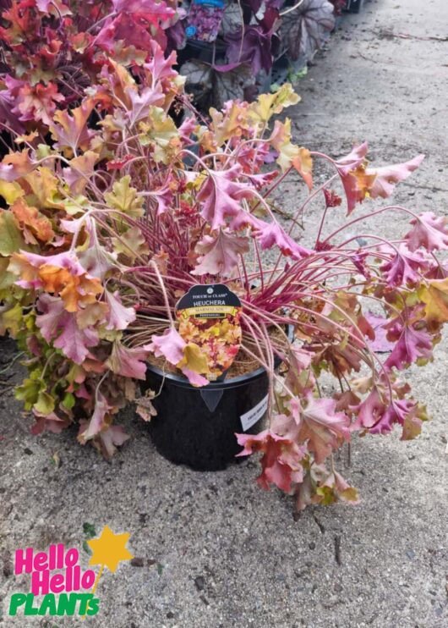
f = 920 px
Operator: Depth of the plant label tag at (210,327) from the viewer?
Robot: 920 millimetres.
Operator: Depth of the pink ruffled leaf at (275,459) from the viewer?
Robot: 856 millimetres.
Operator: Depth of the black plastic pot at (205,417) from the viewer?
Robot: 1011 millimetres.
